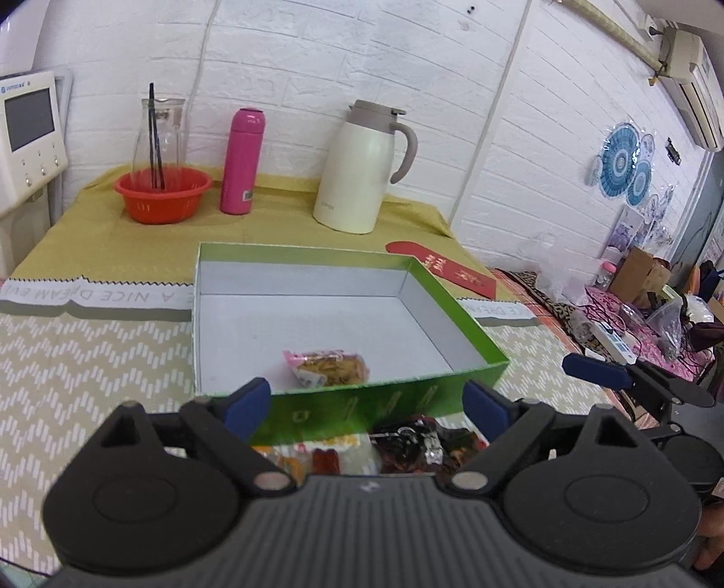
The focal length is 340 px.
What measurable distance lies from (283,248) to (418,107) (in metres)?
0.507

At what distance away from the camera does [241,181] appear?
0.547 meters

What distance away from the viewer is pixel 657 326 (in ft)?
3.308

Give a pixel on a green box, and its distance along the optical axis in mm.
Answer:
(385, 400), 251 mm

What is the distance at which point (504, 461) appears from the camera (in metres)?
0.063

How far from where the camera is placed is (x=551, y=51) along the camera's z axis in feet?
2.056

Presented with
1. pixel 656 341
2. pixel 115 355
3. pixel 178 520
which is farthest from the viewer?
pixel 656 341

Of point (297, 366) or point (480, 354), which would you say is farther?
point (480, 354)

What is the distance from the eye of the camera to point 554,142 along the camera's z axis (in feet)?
2.658

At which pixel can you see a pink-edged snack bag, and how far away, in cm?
[326, 367], 26.3 cm

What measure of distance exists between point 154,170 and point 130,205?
0.070 metres

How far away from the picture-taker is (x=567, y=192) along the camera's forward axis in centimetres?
94.0

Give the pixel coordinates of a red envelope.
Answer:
(444, 269)

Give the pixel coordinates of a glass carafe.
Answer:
[169,154]

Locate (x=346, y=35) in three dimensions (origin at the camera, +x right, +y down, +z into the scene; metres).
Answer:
(-0.052, -0.522, 0.511)

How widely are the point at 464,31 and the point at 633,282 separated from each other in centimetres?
125.8

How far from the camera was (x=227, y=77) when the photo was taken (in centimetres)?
49.0

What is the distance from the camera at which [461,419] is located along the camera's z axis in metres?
0.320

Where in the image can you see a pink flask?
(241, 161)

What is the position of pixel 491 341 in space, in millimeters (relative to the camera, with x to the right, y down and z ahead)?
(121, 41, 327)

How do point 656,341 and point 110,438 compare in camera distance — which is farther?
point 656,341

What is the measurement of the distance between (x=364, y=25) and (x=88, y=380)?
724 mm

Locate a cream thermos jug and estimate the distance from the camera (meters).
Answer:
(364,168), 0.587 meters
